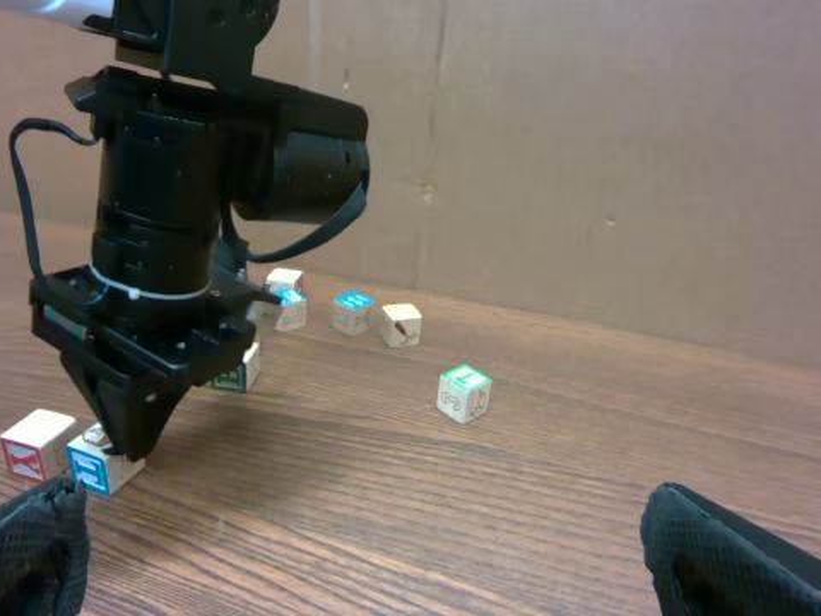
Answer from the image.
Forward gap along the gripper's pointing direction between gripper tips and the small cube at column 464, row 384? 285 mm
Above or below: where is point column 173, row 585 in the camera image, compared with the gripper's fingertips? Below
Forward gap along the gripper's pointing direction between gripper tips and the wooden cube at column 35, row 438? 196 mm
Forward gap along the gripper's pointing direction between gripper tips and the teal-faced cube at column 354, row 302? 417 mm
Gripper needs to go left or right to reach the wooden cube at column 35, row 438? Left
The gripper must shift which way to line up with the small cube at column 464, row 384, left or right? Right
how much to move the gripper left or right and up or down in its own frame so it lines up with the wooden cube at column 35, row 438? 209 mm left / 140 mm down
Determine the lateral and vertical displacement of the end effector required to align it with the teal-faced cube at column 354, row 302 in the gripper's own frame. 25 mm left / 148 mm down
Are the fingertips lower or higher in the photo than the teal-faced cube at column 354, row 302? Lower
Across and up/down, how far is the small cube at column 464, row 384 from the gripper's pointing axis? 63 mm right / 156 mm down
